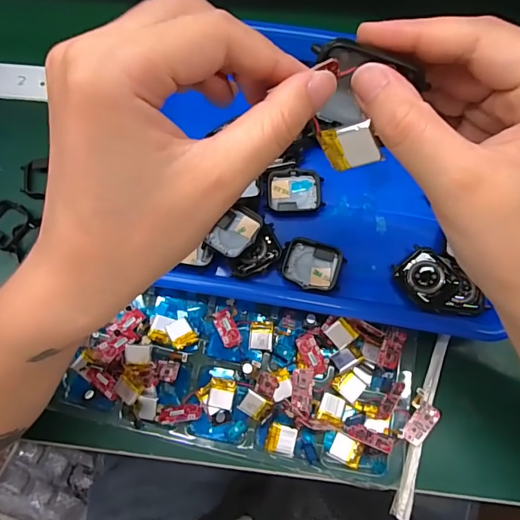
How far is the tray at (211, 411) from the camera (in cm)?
30.7
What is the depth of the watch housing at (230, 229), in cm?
32.2
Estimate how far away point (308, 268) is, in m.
0.315
